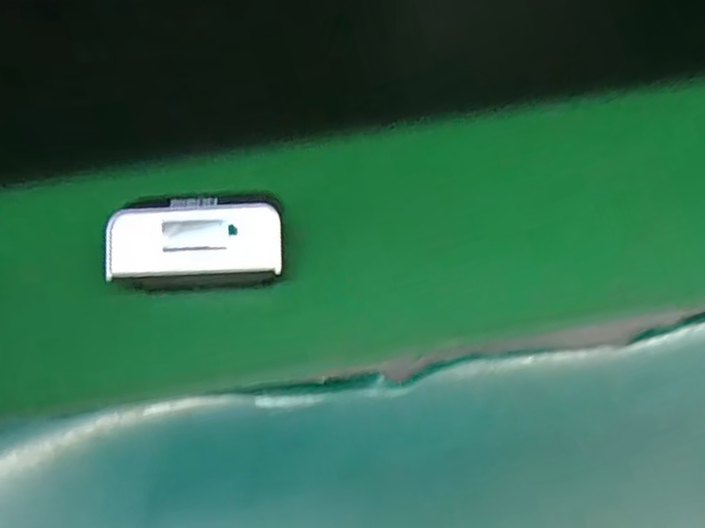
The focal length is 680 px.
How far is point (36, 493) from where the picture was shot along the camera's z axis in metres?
0.25

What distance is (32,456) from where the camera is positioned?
25.7 cm

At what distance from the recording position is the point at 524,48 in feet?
2.32

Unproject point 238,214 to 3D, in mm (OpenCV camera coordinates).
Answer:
(-49, -21, 291)

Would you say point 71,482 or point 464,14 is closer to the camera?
point 71,482

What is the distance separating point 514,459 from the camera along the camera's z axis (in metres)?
0.25

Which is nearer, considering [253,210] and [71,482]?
[71,482]

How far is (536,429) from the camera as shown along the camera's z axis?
25.7cm

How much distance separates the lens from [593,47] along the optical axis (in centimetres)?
69.6

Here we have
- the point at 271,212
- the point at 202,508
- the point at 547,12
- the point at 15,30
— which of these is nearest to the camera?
the point at 202,508

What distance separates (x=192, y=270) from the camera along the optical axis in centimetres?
29.4

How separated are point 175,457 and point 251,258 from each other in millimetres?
87

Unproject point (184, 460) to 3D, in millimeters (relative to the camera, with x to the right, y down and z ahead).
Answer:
(-62, 72, 250)

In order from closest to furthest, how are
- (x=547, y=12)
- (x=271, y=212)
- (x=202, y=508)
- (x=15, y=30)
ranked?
1. (x=202, y=508)
2. (x=271, y=212)
3. (x=547, y=12)
4. (x=15, y=30)

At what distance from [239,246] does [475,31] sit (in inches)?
20.61

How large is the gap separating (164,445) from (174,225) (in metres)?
0.09

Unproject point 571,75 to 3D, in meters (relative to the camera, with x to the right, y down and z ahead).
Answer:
(0.228, -0.196, 0.707)

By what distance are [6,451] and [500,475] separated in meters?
0.19

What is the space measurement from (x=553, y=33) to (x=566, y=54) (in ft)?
0.08

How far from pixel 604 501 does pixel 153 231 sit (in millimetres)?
209

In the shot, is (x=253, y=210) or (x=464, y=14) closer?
(x=253, y=210)

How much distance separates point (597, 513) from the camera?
247mm

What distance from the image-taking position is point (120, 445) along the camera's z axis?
25.5cm
